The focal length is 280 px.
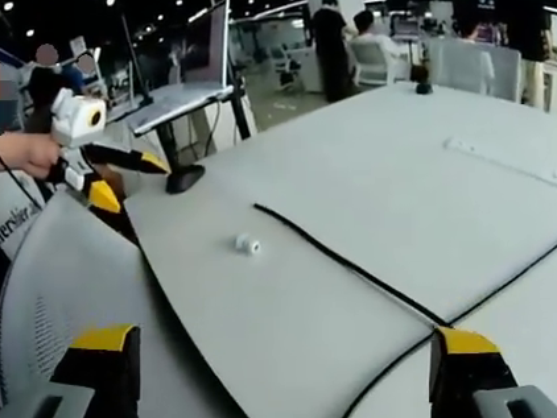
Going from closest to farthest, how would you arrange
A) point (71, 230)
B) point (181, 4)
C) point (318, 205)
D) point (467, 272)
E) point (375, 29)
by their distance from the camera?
point (467, 272), point (71, 230), point (318, 205), point (375, 29), point (181, 4)

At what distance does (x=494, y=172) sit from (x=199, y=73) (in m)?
0.774

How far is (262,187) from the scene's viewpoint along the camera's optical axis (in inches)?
19.57

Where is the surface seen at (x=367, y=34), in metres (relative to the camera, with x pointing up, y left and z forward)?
(1.640, -0.851, 2.183)

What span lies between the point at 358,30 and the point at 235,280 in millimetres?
2727

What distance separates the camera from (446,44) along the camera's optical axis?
94.0 cm

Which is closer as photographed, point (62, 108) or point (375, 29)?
point (62, 108)

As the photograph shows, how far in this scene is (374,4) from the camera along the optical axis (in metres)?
4.234

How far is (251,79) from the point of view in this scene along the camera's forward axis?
4807 mm

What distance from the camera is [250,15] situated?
470.8 centimetres

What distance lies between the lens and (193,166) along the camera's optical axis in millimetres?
584

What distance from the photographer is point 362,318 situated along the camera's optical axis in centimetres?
24.9

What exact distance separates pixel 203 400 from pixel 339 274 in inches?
7.65

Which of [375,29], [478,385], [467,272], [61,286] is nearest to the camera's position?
[478,385]

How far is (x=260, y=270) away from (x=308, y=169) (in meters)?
0.257

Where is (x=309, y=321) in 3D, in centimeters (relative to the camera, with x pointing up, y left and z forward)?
(-11.1, -3.1, 26.0)

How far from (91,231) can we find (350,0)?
566.2 centimetres

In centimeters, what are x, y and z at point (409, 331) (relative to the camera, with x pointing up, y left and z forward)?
(-11.6, -12.2, 22.3)

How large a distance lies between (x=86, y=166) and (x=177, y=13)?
17.212 feet

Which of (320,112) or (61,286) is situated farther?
(320,112)

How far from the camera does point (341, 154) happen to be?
55.2cm

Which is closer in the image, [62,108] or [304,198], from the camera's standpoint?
[62,108]

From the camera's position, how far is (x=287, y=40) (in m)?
4.734
